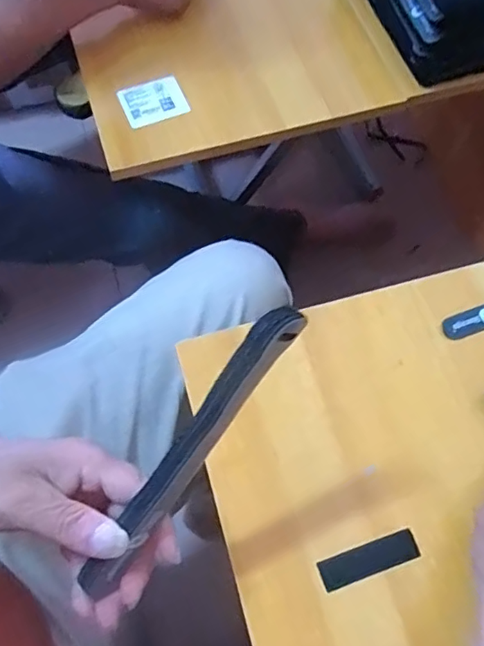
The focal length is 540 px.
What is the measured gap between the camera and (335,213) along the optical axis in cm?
100.4

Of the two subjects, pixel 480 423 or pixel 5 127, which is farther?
pixel 5 127

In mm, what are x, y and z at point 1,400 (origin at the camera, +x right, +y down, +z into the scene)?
(-197, 63, 443)

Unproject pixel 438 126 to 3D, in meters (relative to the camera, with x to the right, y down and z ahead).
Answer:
(0.355, -0.354, 0.954)

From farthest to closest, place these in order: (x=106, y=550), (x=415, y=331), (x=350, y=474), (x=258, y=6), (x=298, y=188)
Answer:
(x=298, y=188) → (x=258, y=6) → (x=415, y=331) → (x=350, y=474) → (x=106, y=550)

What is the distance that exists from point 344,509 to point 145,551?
14.6 centimetres

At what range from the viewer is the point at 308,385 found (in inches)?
16.41

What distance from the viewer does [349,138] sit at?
3.058 feet

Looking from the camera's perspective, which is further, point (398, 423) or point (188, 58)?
point (188, 58)

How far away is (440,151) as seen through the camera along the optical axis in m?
0.950

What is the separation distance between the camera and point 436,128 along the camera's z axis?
0.957 metres

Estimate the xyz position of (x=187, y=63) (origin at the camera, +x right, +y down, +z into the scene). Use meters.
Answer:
(-0.065, -0.312, 0.640)

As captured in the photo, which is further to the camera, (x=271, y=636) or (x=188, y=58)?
(x=188, y=58)

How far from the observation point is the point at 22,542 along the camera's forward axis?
1.330 ft

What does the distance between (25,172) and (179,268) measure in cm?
28.1

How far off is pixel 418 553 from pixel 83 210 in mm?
517

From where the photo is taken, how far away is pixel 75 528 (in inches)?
11.31

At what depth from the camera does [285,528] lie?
37.4 centimetres

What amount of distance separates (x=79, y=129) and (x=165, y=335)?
0.845 m

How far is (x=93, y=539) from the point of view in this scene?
0.936 ft

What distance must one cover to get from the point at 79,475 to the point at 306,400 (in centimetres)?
18.0

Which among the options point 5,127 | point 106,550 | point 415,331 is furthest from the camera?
point 5,127

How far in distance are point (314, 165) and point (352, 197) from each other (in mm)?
101
